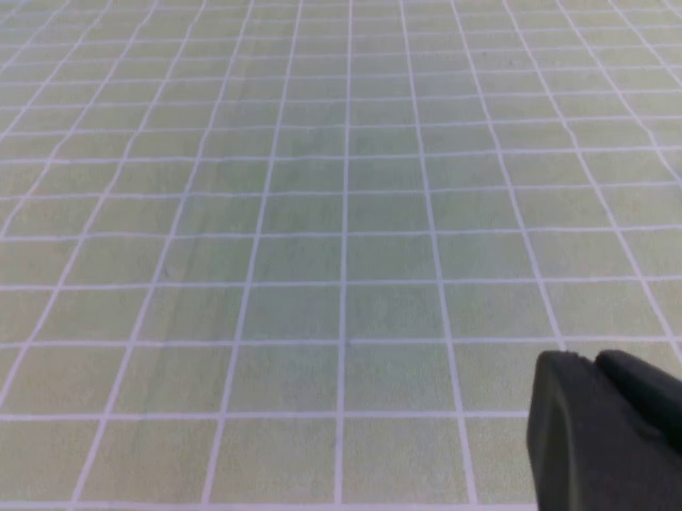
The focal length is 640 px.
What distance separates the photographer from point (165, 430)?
27.6 cm

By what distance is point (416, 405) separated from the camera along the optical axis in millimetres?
279

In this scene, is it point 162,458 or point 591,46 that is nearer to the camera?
point 162,458

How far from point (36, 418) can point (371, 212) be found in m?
0.209

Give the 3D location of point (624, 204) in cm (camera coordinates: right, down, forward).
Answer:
(16.8, -3.5, 37.9)

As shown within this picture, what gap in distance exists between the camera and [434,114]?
46.9 centimetres

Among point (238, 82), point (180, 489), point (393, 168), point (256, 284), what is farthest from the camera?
point (238, 82)

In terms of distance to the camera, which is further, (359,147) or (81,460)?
(359,147)

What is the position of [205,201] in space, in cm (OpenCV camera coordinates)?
(-8.3, -3.9, 40.4)

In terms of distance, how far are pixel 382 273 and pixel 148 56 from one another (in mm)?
342

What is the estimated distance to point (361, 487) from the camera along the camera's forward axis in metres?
0.250

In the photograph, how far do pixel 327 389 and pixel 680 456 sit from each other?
213 millimetres

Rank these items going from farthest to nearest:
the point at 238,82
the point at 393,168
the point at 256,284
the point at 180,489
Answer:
1. the point at 238,82
2. the point at 393,168
3. the point at 256,284
4. the point at 180,489

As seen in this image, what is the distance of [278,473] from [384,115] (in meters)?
0.295

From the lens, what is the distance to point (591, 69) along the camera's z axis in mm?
507

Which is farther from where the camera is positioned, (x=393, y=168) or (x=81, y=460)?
(x=393, y=168)

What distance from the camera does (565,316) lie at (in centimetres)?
31.5

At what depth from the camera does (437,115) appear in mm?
469

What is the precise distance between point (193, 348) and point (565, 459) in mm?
241

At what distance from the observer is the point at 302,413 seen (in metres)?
0.279

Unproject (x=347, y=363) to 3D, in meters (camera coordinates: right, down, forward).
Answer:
(0.005, 0.046, 0.299)

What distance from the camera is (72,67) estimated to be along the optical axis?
55.5cm

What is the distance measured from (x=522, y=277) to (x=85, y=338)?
224 mm
